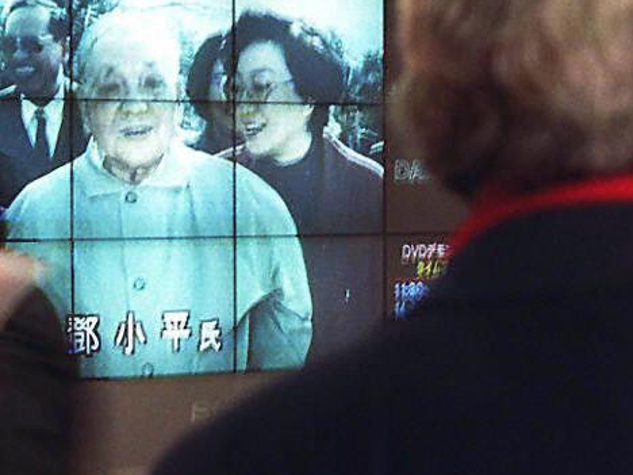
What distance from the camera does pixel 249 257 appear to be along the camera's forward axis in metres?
8.73

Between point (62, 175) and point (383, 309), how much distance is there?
195 centimetres

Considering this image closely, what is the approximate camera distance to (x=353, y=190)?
9.05 meters

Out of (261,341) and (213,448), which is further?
(261,341)

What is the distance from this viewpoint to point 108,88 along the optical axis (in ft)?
27.1

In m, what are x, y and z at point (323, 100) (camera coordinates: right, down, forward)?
(0.04, -0.69, 8.89)

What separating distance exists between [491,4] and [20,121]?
7281 mm

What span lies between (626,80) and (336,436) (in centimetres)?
24

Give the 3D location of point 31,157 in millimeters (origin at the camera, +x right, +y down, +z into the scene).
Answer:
(-1333, -375, 8099)

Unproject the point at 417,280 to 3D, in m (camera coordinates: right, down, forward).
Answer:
(0.53, 0.23, 9.25)

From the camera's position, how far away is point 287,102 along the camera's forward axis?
28.8ft

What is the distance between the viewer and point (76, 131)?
8.20 metres

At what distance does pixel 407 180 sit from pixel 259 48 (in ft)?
3.75

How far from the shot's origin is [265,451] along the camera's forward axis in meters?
0.93

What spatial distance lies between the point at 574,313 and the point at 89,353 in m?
7.56

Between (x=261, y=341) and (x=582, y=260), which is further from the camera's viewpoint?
(x=261, y=341)

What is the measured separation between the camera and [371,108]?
909 cm

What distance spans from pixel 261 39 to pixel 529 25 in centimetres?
783

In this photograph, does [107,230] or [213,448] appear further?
[107,230]

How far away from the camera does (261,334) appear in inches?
347

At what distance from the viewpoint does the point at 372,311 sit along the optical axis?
9.14 m
